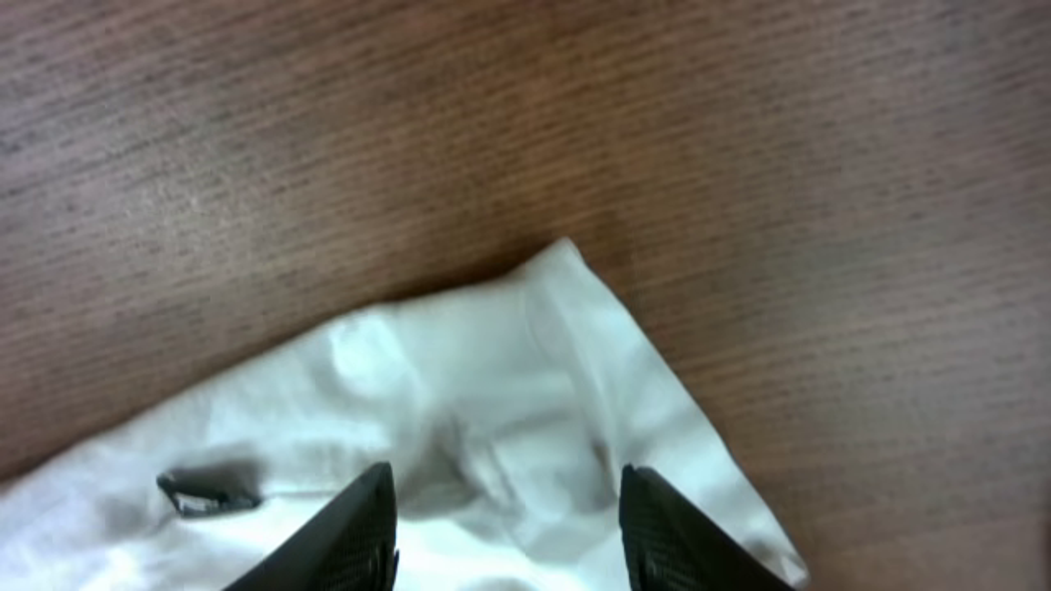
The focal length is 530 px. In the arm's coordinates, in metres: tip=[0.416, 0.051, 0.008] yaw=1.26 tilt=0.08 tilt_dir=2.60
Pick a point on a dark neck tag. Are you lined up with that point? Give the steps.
Dark neck tag: pixel (204, 491)
Spot straight below the gripper: (518, 435)
Error right in the picture ≈ -0.070 m
Error up in the picture ≈ -0.016 m
Picture right, in the arm's axes = (cos(yaw), sin(yaw)) = (cos(1.26), sin(1.26)) = (0.306, 0.952)
Picture up, in the arm's axes = (-sin(yaw), cos(yaw)) = (-0.952, 0.306)
Move = error right × picture right + error up × picture up = -0.070 × (0.306, 0.952) + (-0.016) × (-0.952, 0.306) = (-0.006, -0.072) m
New position = tip + move = (0.416, 0.051) + (-0.006, -0.072) = (0.410, -0.021) m
Length of the move = √((-0.006)² + (-0.072)²) = 0.072 m
Lined up (within 0.02 m)? 0.072 ≥ 0.02, so no
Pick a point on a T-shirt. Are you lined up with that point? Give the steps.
T-shirt: pixel (565, 271)
Spot straight below the gripper: (518, 435)
Error right in the picture ≈ 0.009 m
Error up in the picture ≈ 0.035 m
Picture right, in the arm's axes = (cos(yaw), sin(yaw)) = (cos(1.26), sin(1.26)) = (0.306, 0.952)
Picture up, in the arm's axes = (-sin(yaw), cos(yaw)) = (-0.952, 0.306)
Move = error right × picture right + error up × picture up = 0.009 × (0.306, 0.952) + 0.035 × (-0.952, 0.306) = (-0.031, 0.019) m
New position = tip + move = (0.416, 0.051) + (-0.031, 0.019) = (0.385, 0.070) m
Length of the move = √((-0.031)² + 0.019²) = 0.036 m
Lined up (within 0.02 m)? 0.036 ≥ 0.02, so no
